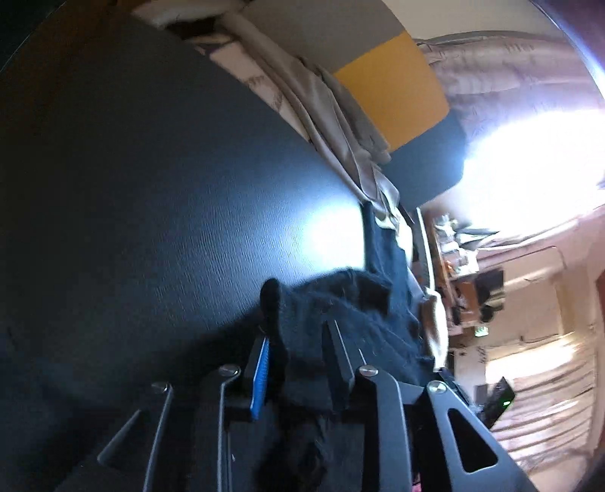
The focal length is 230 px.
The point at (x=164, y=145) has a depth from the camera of 12.9 centimeters.
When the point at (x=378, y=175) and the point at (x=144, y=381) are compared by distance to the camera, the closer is the point at (x=144, y=381).
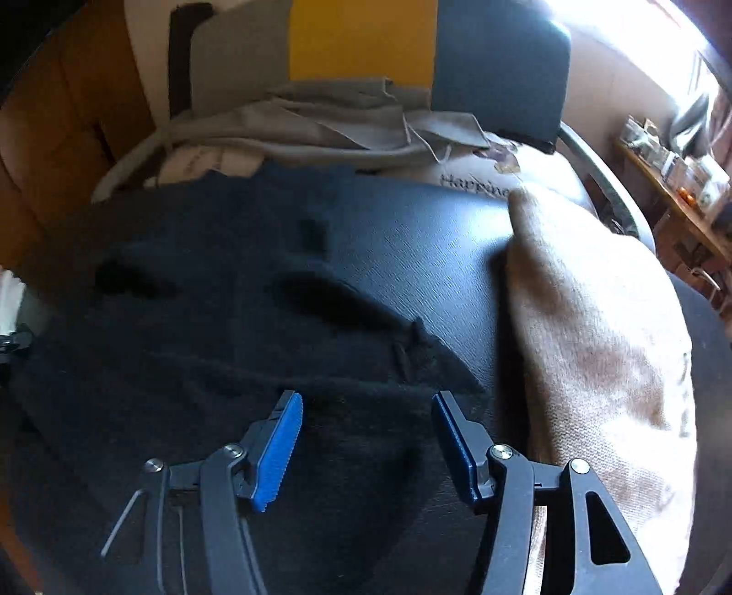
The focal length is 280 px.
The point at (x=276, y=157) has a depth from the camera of 49.0 centimeters.
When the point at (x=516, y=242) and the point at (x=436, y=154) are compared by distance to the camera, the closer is the point at (x=516, y=242).
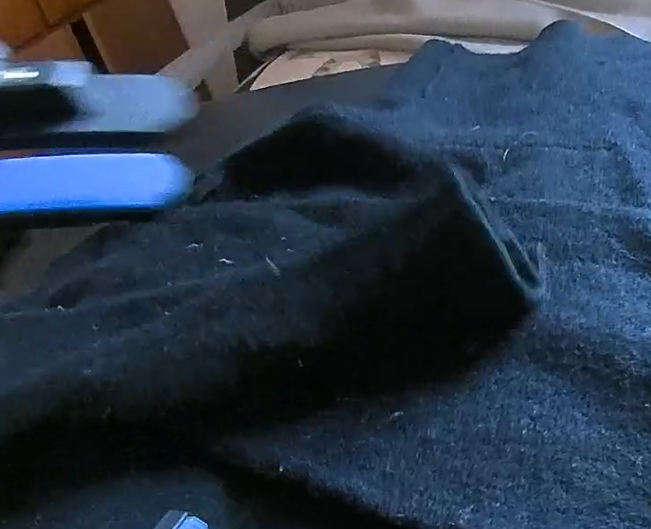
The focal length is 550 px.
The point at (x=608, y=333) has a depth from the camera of 13.3 centimeters.
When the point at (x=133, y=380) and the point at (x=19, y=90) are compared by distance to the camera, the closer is the point at (x=19, y=90).
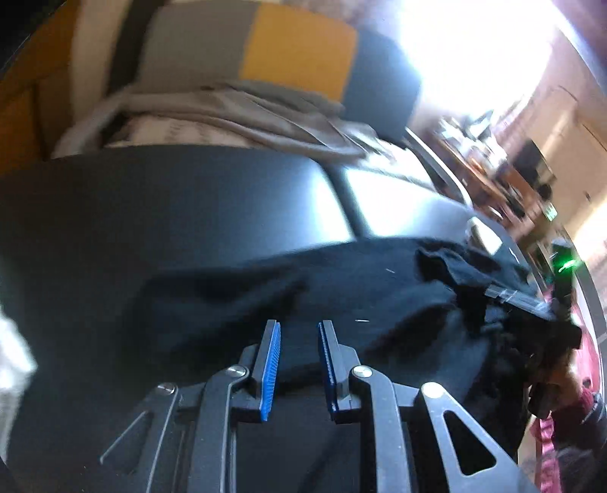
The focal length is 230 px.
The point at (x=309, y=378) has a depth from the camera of 15.5 centimeters.
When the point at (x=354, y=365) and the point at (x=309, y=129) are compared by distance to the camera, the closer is the point at (x=354, y=365).
